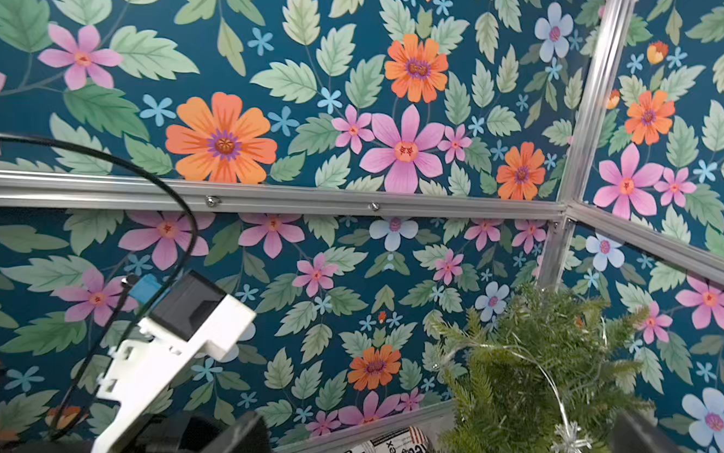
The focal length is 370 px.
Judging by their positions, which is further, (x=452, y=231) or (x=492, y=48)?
(x=452, y=231)

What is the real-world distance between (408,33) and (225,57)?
24.0 centimetres

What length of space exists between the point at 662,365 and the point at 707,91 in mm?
420

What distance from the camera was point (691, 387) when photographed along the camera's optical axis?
1.628 feet

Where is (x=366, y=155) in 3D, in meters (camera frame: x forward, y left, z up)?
(0.559, -0.013, 0.100)

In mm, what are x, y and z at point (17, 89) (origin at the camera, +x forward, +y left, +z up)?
(432, 330, 126)

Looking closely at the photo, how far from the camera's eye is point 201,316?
0.755 feet

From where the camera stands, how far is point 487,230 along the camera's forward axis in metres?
0.681

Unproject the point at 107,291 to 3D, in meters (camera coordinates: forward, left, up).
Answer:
(0.520, 0.303, -0.074)

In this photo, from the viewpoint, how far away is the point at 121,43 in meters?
0.440

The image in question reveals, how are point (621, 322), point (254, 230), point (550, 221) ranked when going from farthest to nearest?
point (550, 221)
point (254, 230)
point (621, 322)

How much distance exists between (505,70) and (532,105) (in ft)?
0.289

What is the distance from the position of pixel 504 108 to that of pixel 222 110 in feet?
1.433

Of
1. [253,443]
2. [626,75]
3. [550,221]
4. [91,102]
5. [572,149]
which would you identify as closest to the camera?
[253,443]

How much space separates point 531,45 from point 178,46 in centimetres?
51.6

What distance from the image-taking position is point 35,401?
1.755 feet

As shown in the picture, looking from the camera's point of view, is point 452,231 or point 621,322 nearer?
point 621,322

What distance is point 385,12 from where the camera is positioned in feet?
1.646

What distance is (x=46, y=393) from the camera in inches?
21.09

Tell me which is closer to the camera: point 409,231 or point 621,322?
point 621,322

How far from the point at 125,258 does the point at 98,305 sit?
2.48 inches

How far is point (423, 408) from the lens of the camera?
2.495 feet

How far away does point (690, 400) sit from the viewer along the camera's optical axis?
0.497 m
